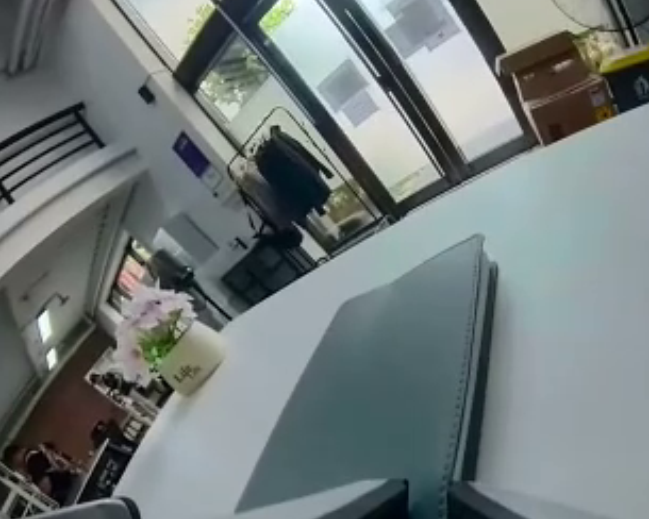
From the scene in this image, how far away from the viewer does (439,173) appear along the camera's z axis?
2.819 m

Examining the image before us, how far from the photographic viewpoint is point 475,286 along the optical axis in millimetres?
145

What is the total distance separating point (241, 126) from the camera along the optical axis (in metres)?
3.474

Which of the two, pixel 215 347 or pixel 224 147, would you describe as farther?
pixel 224 147

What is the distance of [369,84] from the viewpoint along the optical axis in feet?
8.906

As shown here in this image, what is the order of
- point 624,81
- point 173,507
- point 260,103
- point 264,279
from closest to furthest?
point 173,507, point 624,81, point 260,103, point 264,279

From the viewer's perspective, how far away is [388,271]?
32.6 cm

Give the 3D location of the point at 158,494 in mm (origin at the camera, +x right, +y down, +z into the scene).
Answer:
(-220, 262, 328)

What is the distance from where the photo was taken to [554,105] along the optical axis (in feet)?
4.863

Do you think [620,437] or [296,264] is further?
[296,264]

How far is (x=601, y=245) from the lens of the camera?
0.138m

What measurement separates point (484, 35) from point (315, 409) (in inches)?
112.08

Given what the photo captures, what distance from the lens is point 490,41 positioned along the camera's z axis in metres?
2.061

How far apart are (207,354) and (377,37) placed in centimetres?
280.0

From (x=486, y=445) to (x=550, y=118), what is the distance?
2.073 m

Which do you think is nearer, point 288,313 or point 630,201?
point 630,201

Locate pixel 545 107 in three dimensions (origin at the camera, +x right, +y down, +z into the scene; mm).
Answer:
(1178, -943, 1516)

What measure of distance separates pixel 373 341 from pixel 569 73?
235.0cm

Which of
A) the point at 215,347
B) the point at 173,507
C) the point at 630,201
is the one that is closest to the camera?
the point at 630,201

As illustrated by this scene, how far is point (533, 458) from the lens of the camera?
84 mm

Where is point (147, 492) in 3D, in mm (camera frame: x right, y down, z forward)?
(-257, 286, 360)

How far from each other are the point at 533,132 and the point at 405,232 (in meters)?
2.639

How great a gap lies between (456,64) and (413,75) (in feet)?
1.166
